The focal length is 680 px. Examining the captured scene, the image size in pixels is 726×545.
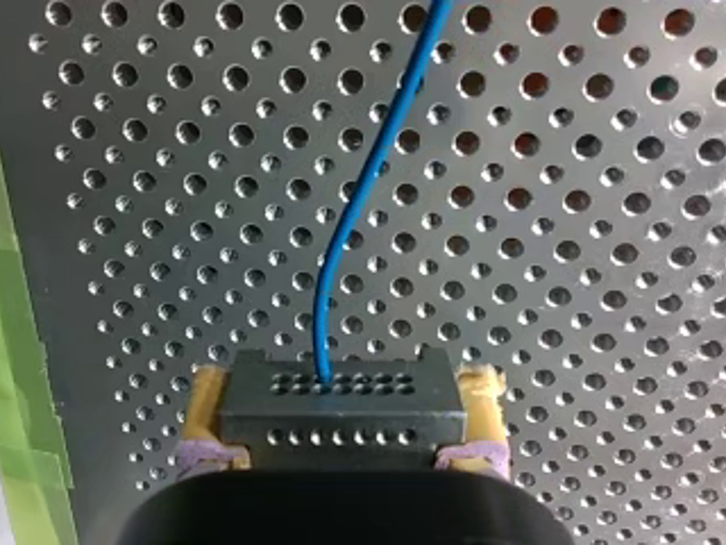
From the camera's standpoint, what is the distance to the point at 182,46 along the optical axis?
0.233 metres

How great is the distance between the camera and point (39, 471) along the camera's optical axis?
35.3 cm

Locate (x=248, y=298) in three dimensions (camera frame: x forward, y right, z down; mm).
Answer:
(283, -48, 11)

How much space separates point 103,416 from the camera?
1.075 ft

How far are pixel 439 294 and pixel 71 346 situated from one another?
169mm

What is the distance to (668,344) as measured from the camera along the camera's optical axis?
0.274m

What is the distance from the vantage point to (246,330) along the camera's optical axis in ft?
0.956

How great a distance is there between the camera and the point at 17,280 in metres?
0.291

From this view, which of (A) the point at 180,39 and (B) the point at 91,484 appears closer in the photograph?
(A) the point at 180,39

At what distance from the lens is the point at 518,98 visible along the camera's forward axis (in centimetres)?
23.1

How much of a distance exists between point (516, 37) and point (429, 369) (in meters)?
0.140

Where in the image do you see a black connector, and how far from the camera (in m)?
(341, 423), 0.112 m

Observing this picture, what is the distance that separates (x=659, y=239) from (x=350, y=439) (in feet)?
0.590

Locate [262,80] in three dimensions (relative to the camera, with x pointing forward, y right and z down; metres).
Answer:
(0.236, -0.035, -0.066)

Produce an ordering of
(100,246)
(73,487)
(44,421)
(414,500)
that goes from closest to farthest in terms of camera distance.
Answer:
(414,500) → (100,246) → (44,421) → (73,487)

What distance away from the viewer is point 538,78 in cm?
23.0

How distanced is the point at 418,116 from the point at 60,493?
11.00 inches
